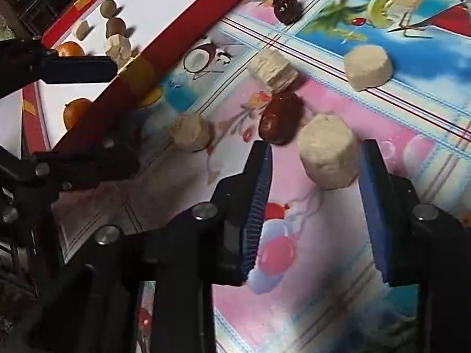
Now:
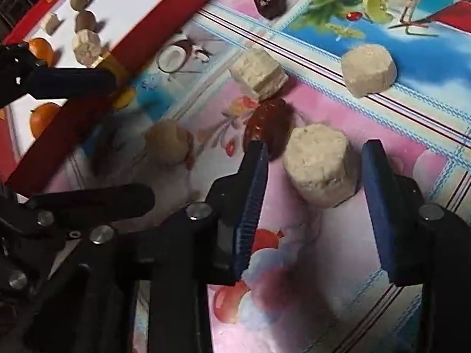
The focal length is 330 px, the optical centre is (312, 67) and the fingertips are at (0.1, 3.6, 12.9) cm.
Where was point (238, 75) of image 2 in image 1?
[254, 72]
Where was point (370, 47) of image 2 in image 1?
[369, 47]
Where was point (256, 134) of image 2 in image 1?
[269, 124]
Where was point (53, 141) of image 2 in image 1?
[84, 133]
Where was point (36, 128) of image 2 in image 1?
[68, 121]
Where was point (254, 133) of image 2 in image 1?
[268, 122]
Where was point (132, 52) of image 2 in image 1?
[159, 55]
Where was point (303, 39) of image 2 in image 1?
[313, 42]
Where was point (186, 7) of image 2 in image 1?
[209, 16]
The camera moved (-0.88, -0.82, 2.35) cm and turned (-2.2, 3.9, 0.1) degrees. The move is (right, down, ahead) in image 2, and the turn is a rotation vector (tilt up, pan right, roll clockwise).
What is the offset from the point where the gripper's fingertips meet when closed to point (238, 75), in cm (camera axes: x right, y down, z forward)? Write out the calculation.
Same point in image 1: (254, 72)
Lens distortion: small
Corrected for the turn = (254, 72) rotated by (2.2, -3.9, -0.1) degrees = (231, 59)
Disparity in y = 59 - 75 = -16 px
Pixels from centre = 59 - 67 = -8 px
Depth = (focal length * move down - pixels from centre * move ahead) / disparity = (330 * (-0.82) - (-8) * 2.35) / (-16) = (-270.6 - (-18.8)) / (-16) = -251.8 / (-16) = 15.7 cm
Right of the camera = (x - centre x) * depth / focal length = (238 - 312) * 15.7 / 330 = -3.5 cm
Down from the camera = (y - centre y) * depth / focal length = (75 - 67) * 15.7 / 330 = 0.4 cm
From the fingertips = (right, down, depth) - fingertips = (-3.5, 0.4, 15.7) - (0.1, 3.6, 12.9) = (-3.6, -3.2, 2.8) cm
Would the fingertips close on that exact spot? no
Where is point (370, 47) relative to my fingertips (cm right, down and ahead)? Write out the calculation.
Same point in image 1: (369, 47)
Lens distortion: small
Corrected for the turn = (369, 47) rotated by (2.2, -3.9, -0.1) degrees = (346, 34)
Disparity in x = 346 - 370 = -24 px
Pixels from centre = 346 - 312 = 34 px
Depth = (focal length * move right - pixels from centre * move ahead) / disparity = (330 * (-0.88) - 34 * 2.35) / (-24) = (-290.4 - 79.9) / (-24) = -370.3 / (-24) = 15.4 cm
Right of the camera = (x - centre x) * depth / focal length = (370 - 312) * 15.4 / 330 = 2.7 cm
Down from the camera = (y - centre y) * depth / focal length = (47 - 67) * 15.4 / 330 = -0.9 cm
From the fingertips = (right, down, depth) - fingertips = (2.7, -0.9, 15.4) - (0.1, 3.6, 12.9) = (2.6, -4.5, 2.5) cm
Would the fingertips close on that exact spot? no
